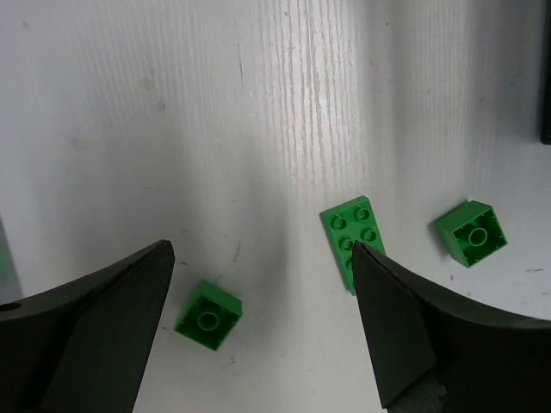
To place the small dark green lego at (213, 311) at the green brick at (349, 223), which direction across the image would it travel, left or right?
Right
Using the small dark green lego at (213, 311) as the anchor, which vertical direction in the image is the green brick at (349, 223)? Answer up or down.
Up
